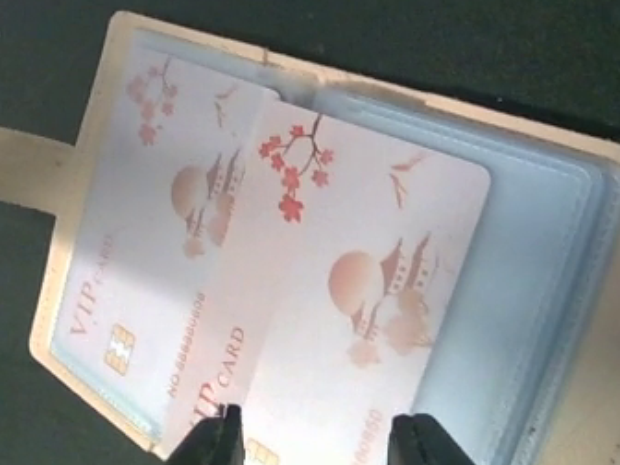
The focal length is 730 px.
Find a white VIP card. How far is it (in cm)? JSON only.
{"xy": [174, 154], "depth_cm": 18.2}
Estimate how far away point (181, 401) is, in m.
0.173
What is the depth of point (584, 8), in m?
0.131
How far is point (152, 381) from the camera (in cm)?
18.0
